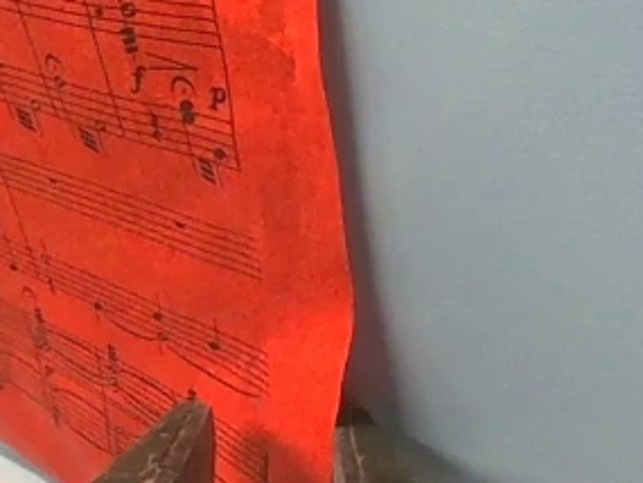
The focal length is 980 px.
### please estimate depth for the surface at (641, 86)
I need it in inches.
Depth: 3.7 in.

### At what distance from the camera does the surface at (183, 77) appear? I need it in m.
0.122 m or so.

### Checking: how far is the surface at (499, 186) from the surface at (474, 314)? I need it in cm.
It comes to 1.9 cm.

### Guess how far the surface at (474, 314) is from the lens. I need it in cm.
The depth is 12.0 cm.

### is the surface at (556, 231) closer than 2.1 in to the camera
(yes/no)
No.

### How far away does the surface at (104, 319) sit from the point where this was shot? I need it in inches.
Roughly 6.4 in.

